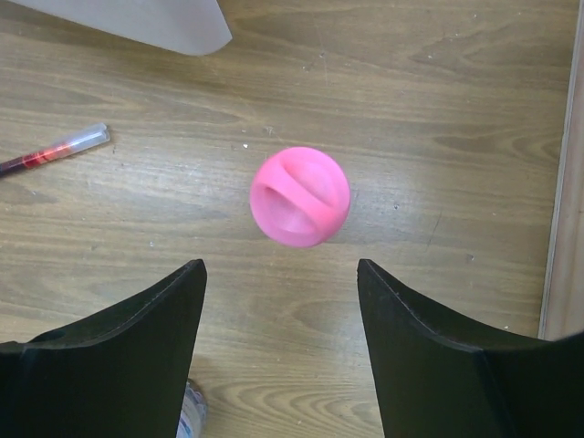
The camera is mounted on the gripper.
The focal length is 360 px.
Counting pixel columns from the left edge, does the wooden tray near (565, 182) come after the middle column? yes
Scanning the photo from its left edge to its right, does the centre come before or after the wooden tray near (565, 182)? before
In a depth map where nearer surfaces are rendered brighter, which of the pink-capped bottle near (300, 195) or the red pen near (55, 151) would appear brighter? the pink-capped bottle
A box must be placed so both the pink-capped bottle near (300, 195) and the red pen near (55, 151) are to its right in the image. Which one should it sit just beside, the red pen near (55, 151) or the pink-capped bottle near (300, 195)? the red pen
